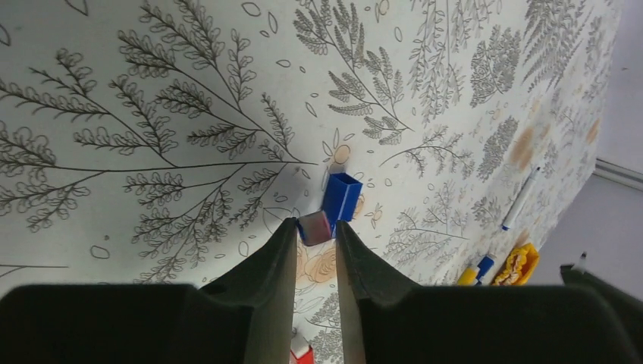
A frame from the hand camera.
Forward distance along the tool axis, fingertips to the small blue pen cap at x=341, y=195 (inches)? 0.7 inches
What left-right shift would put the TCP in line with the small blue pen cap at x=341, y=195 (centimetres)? 1.1 centimetres to the right
